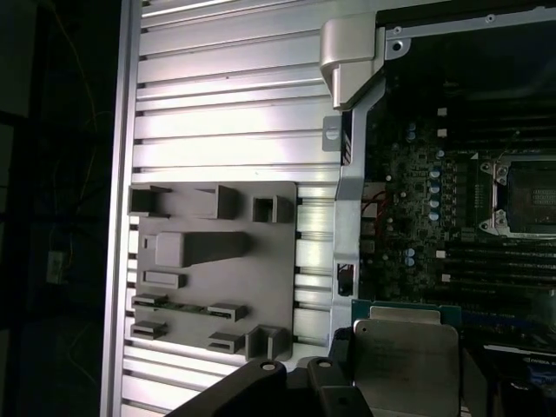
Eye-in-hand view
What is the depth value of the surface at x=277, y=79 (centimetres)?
37.9cm

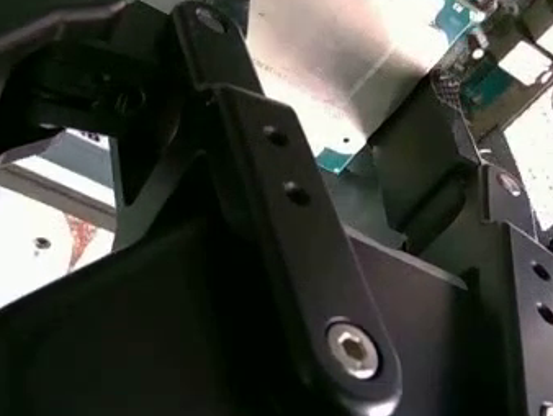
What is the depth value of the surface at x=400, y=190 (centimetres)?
15.1cm

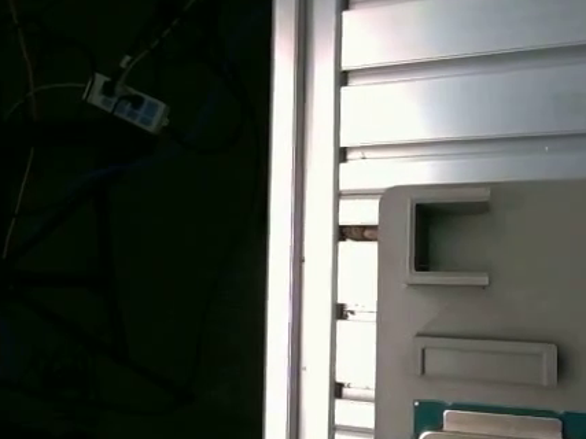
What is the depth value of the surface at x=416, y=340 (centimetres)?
20.6cm

